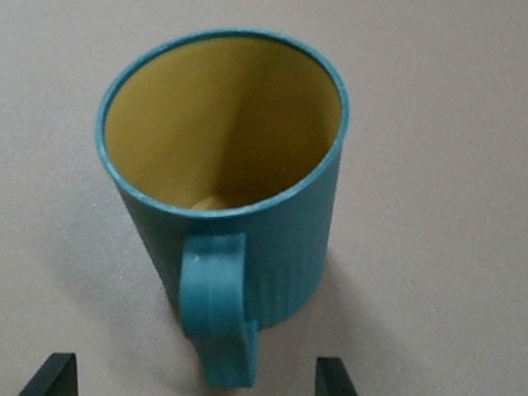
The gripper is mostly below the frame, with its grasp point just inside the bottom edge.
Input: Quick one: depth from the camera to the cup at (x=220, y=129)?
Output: 22.8 centimeters
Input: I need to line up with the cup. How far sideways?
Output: Right by 0.6 centimeters
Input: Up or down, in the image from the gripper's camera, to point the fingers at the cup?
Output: Up
